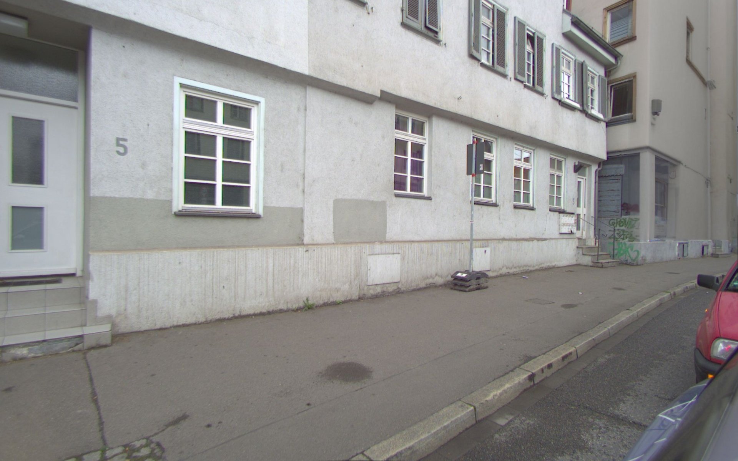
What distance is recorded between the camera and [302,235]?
6024 mm

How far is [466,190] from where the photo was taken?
879 cm

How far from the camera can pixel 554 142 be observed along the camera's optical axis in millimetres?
11183

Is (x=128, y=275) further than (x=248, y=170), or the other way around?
(x=248, y=170)

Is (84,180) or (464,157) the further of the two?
(464,157)

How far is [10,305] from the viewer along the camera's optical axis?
3968 mm

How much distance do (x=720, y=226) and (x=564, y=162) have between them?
10400mm

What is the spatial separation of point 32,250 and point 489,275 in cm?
849

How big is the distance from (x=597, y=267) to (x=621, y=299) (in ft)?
17.0

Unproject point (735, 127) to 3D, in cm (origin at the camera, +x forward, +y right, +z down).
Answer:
(1702, 1657, -424)

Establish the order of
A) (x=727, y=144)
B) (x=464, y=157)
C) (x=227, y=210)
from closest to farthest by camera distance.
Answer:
1. (x=227, y=210)
2. (x=464, y=157)
3. (x=727, y=144)

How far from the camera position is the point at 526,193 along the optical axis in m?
10.9

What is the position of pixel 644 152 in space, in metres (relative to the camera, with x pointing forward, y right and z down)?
(13.16, 9.65, -2.45)

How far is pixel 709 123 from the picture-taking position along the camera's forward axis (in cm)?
1577

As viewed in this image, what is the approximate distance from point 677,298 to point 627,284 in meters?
0.93

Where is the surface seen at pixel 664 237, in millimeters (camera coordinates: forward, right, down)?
(14237, 11186, 397)

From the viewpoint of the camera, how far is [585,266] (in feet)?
38.1

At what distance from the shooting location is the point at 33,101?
15.4 ft

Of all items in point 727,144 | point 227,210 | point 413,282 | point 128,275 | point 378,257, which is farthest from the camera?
point 727,144

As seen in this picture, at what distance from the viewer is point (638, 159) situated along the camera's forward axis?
13.3 m

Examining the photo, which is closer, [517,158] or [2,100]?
[2,100]

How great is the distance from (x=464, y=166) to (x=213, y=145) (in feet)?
18.3

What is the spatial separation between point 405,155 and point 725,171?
17138 mm
